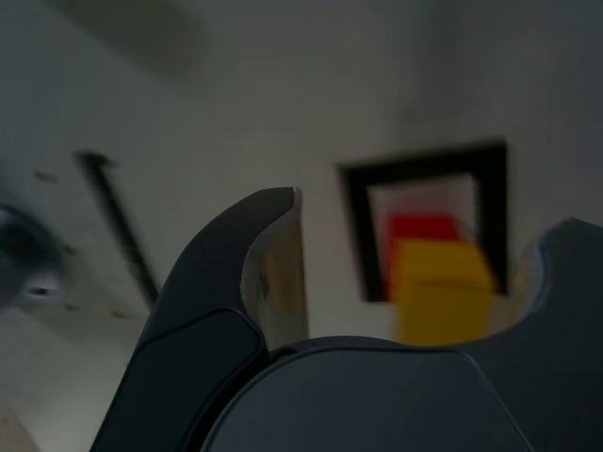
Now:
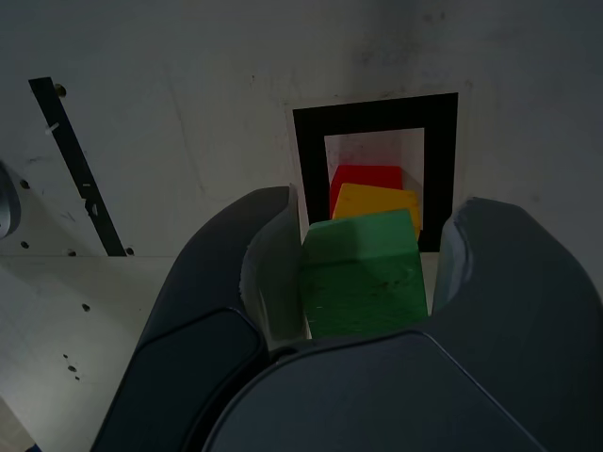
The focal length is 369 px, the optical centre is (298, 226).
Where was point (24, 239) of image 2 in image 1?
[67, 301]
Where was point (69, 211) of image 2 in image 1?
[111, 273]
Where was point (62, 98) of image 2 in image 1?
[106, 167]
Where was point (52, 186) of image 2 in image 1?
[95, 251]
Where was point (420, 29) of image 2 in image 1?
[464, 86]
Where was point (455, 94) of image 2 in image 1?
[502, 145]
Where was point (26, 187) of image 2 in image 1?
[70, 252]
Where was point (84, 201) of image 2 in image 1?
[126, 262]
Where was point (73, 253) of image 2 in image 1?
[118, 313]
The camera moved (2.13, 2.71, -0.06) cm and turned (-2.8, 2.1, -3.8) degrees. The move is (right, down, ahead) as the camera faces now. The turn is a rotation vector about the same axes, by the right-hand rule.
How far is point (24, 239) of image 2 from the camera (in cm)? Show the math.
Same point in image 1: (67, 301)
Lens distortion: small
Without the rotation = (67, 301) rotated by (2.8, -2.1, 3.8) degrees = (46, 268)
Disparity in y = 268 - 239 = 29 px
Pixels from centre = 268 - 226 = 42 px
Depth = (focal length × move down - pixels from centre × move ahead) / disparity = (369 × 2.71 - 42 × (-0.06)) / 29 = (999.99 - (-2.52)) / 29 = 1002.51 / 29 = 34.6 cm
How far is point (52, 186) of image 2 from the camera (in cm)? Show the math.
Same point in image 1: (95, 251)
Lens distortion: small
Without the rotation = (95, 251) rotated by (2.8, -2.1, 3.8) degrees = (77, 219)
Disparity in y = 219 - 186 = 33 px
Pixels from centre = 219 - 226 = -7 px
Depth = (focal length × move down - pixels from centre × move ahead) / disparity = (369 × 2.71 - (-7) × (-0.06)) / 33 = (999.99 - 0.42) / 33 = 999.57 / 33 = 30.3 cm
